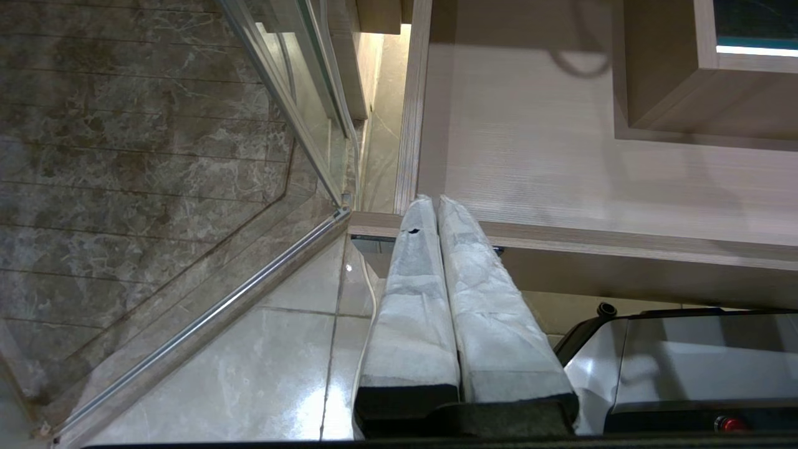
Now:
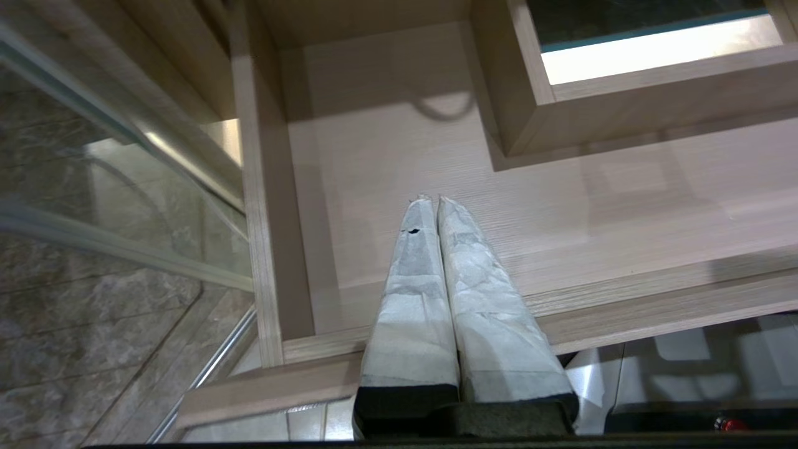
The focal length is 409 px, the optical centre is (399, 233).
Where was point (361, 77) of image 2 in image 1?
[508, 19]
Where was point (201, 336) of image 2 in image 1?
[275, 233]
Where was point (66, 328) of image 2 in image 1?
[158, 194]
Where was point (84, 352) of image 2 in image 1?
[169, 219]
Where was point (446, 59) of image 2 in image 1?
[592, 22]
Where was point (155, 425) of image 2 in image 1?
[217, 299]
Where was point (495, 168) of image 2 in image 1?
[615, 135]
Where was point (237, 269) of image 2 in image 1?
[333, 174]
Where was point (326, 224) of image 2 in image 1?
[444, 143]
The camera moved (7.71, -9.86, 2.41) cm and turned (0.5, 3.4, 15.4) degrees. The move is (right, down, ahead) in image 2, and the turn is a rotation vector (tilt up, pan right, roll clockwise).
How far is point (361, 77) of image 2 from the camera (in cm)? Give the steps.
Match in image 1: (508, 19)
Lens distortion: small
With the camera's turn undone = (508, 19) rotated by (-0.5, -3.4, -15.4) degrees = (423, 8)
Shift in y = 8 - 77 = -69 px
Pixels from centre = 8 - 233 = -225 px
Depth = (focal length · move down - pixels from centre · move ahead) / shift = (409 · (-9.86) - (-225) · 2.41) / (-69) = (-4032.74 - (-542.25)) / (-69) = -3490.49 / (-69) = 50.6 cm
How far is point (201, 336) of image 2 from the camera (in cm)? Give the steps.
Match in image 1: (275, 233)
Lens distortion: small
With the camera's turn undone = (275, 233) rotated by (-0.5, -3.4, -15.4) degrees = (253, 273)
Shift in y = 273 - 336 = -63 px
Pixels from centre = 273 - 233 = 40 px
Depth = (focal length · move down - pixels from centre · move ahead) / shift = (409 · (-9.86) - 40 · 2.41) / (-63) = (-4032.74 - 96.4) / (-63) = -4129.14 / (-63) = 65.5 cm
